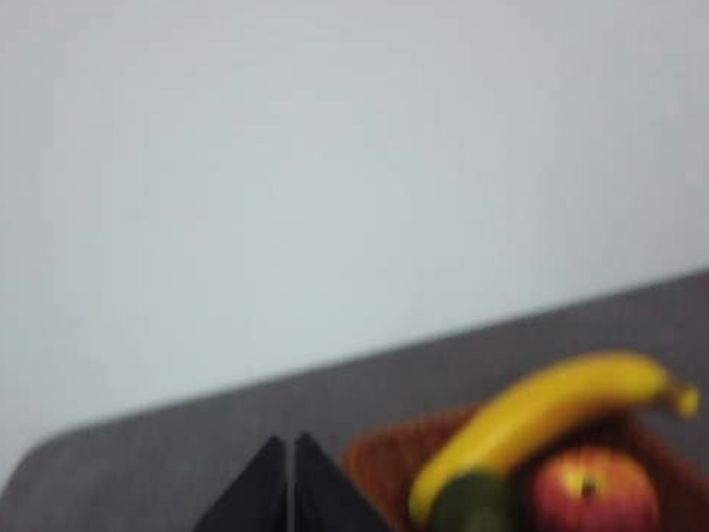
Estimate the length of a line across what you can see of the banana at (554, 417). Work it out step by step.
True span ~ 16.9 cm
Edge pixels: (418, 474), (667, 371)
Span in the image = sqrt((667 - 418)**2 + (474 - 371)**2) = 269 px
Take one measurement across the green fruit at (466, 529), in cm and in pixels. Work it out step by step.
True span ~ 5.1 cm
Edge pixels: (429, 529), (519, 529)
Span in the image = 519 - 429 = 90 px
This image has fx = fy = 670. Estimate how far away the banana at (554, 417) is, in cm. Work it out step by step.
Distance from the camera = focal length * true span / span in the image = 670 * 16.9 / 269 = 42.1 cm
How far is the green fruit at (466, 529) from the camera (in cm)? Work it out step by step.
Distance from the camera = focal length * true span / span in the image = 670 * 5.1 / 90 = 38.0 cm
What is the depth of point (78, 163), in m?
0.675
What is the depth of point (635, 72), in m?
0.738
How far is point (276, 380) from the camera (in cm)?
76.6
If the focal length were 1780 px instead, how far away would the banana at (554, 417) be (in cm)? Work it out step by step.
Distance from the camera = focal length * true span / span in the image = 1780 * 16.9 / 269 = 111.8 cm
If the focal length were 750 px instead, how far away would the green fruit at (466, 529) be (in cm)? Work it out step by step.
Distance from the camera = focal length * true span / span in the image = 750 * 5.1 / 90 = 42.5 cm
